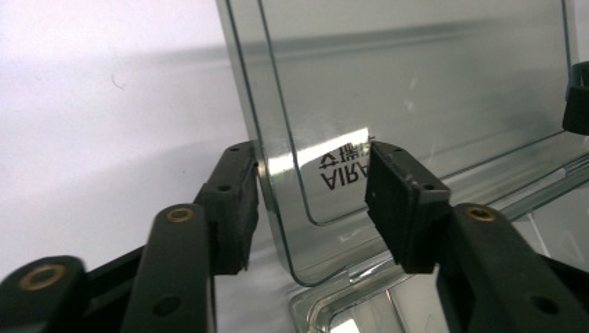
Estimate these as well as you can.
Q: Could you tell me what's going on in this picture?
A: Two black gripper fingers are at a clear plastic lid with dark lettering on it, which is attached to a clear container on a white surface.
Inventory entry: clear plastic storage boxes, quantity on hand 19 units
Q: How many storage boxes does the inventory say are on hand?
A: 19 units
Q: From where this photo was taken, how far away is the lid at (418, 90)?
A: 17 cm
Q: how far past the point at (363, 243) is the point at (471, 143), depth-wise
A: 5 cm
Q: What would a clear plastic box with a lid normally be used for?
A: Storing small items
Q: Distance from the point at (163, 49) to the lid at (418, 90)?
A: 13 cm
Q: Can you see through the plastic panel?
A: Yes, it's see-through.
